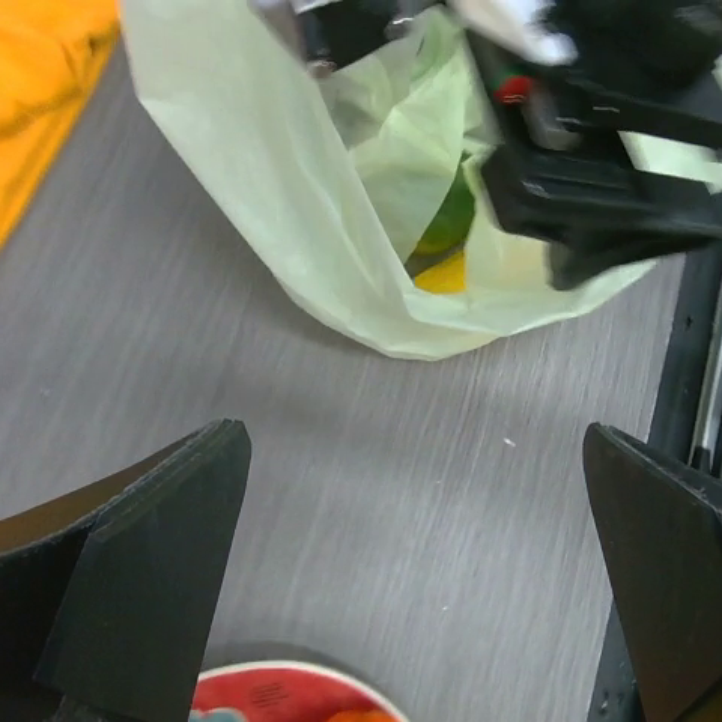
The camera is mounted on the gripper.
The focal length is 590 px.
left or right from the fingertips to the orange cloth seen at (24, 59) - Left.
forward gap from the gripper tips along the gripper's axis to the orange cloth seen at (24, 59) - 0.278 m.
